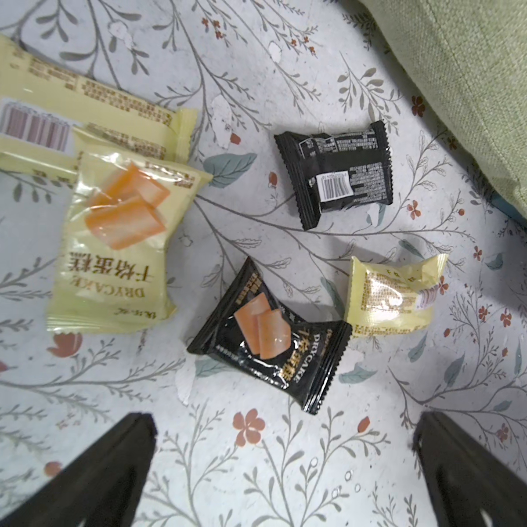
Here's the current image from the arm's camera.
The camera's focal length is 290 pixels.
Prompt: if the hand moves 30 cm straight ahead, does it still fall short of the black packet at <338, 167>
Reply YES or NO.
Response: NO.

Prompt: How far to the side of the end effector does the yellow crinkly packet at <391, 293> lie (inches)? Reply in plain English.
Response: The side offset from the fingertips to the yellow crinkly packet at <391, 293> works out to 2.3 in right.

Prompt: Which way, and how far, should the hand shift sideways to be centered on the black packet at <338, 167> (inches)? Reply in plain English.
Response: Taken left-right from the claw, the black packet at <338, 167> is located 1.1 in right.

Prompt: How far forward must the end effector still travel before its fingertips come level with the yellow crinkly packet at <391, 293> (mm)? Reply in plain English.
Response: Measured along the approach axis, the fingertips are short of the yellow crinkly packet at <391, 293> by 86 mm.

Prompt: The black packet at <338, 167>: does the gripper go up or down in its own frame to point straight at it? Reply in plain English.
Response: For pointing at the black packet at <338, 167>, the required vertical shift in the gripper's frame is up.

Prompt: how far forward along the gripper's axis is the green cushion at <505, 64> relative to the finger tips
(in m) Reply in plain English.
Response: In the pointing direction, the distance still to close between the jaws and the green cushion at <505, 64> is 0.114 m.

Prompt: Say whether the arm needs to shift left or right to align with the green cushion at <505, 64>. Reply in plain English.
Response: From the hand's current position, the green cushion at <505, 64> is to the right.

